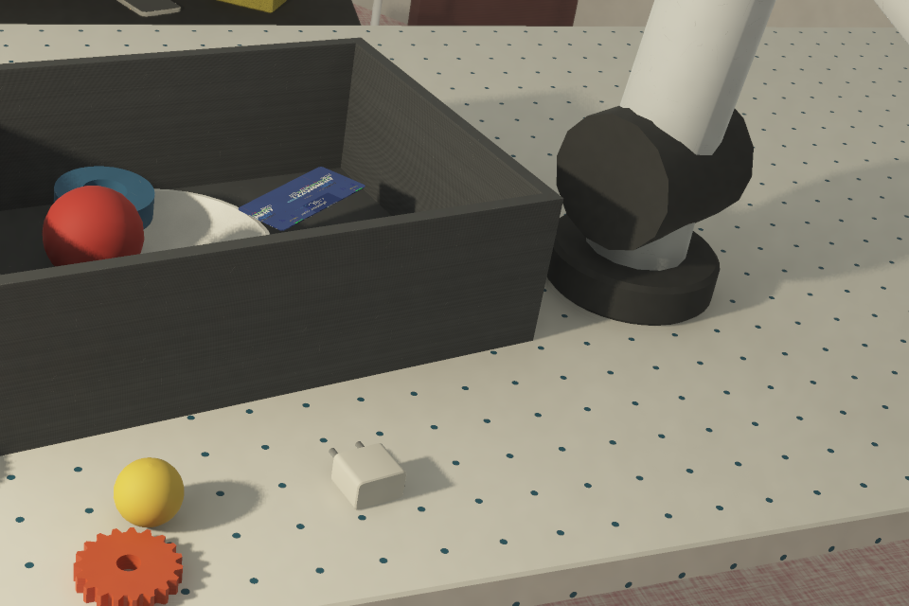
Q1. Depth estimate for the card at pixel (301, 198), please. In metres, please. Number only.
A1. 1.077

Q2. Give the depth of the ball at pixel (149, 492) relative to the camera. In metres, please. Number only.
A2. 0.786

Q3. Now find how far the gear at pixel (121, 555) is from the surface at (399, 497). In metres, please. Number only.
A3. 0.177

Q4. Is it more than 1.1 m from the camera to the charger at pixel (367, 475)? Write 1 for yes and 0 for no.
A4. 0

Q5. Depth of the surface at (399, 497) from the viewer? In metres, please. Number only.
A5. 0.865

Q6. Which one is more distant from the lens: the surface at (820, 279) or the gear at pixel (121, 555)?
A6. surface at (820, 279)

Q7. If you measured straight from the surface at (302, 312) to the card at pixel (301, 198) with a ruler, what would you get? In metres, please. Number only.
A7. 0.187

